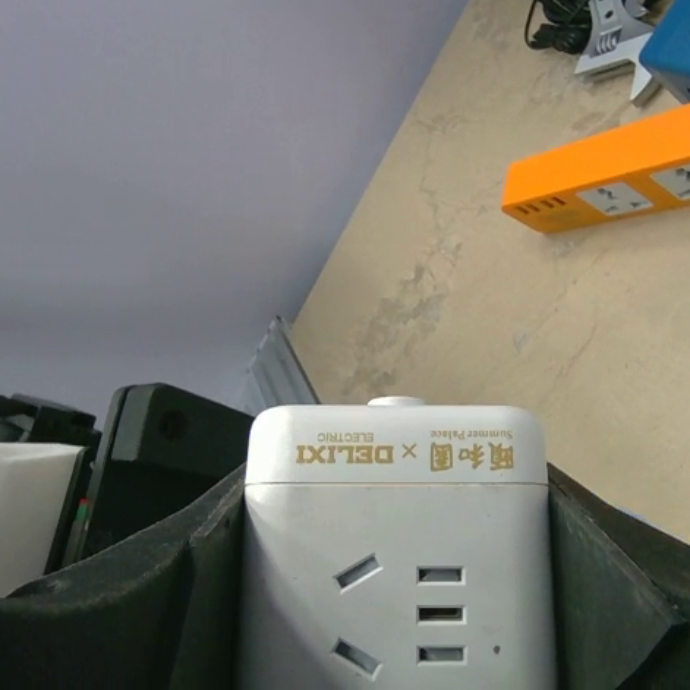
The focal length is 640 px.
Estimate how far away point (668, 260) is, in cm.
36.0
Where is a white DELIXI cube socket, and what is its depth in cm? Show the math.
Location: (399, 561)
Opposite edges: (245, 544), (548, 544)
Span in pixels = 548 − 245 = 303 px
Physical span ≈ 5.2 cm
Depth = focal length × physical span ÷ span in pixels = 640 × 5.2 ÷ 303 = 11.0 cm
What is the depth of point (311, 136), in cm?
67.4
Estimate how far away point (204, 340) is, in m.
0.738
